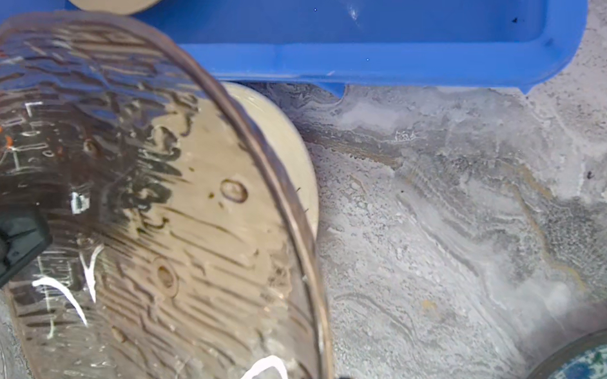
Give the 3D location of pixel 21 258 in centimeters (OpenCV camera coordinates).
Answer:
(-9.5, 2.1, 15.2)

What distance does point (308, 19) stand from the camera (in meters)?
0.264

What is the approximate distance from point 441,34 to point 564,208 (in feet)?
0.354

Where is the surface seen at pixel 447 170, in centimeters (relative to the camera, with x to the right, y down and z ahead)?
(8.2, -1.1, 24.2)

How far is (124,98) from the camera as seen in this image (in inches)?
4.82

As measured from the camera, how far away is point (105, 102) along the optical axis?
127 mm

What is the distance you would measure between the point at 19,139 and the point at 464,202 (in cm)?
20.8

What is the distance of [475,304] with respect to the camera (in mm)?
239

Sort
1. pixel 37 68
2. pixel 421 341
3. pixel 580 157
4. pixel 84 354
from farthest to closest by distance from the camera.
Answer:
pixel 421 341 > pixel 580 157 > pixel 84 354 > pixel 37 68

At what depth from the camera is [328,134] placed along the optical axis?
0.880 ft

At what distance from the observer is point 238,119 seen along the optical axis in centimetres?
9.1

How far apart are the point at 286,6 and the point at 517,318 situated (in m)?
0.216

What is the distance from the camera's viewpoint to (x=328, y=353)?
87 millimetres

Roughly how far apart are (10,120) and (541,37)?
17.6 cm

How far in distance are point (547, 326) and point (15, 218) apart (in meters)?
0.242

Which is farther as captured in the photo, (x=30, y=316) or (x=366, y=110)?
(x=366, y=110)

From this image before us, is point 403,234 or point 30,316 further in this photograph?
point 403,234

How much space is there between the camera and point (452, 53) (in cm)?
14.7

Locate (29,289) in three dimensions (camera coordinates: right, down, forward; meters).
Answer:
(-0.104, 0.035, 0.171)

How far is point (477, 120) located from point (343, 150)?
3.08 inches

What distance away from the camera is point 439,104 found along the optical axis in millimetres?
243

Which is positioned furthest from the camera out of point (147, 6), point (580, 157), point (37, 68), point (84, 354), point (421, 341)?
point (147, 6)

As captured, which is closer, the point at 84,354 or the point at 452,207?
the point at 84,354
